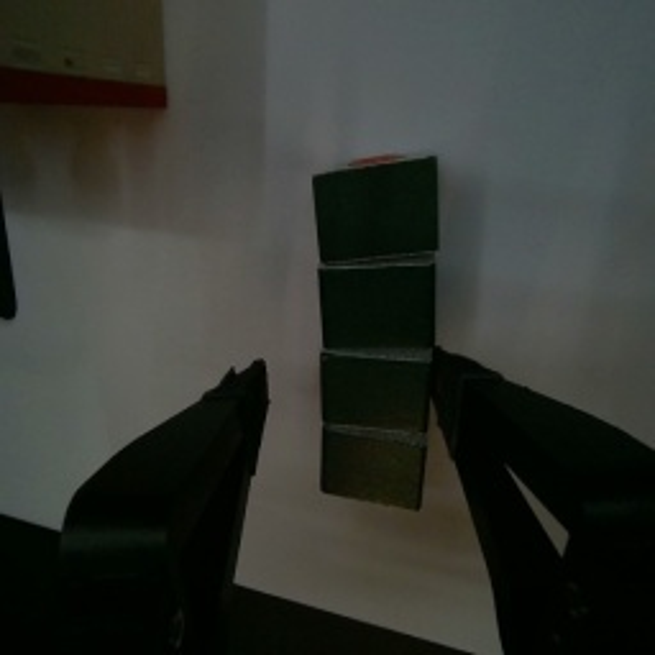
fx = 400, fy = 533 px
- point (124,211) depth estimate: 18.6 centimetres
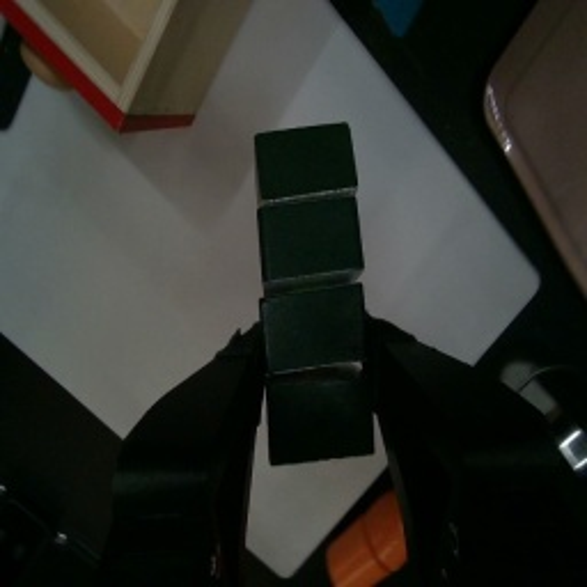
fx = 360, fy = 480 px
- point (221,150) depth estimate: 22.9 centimetres
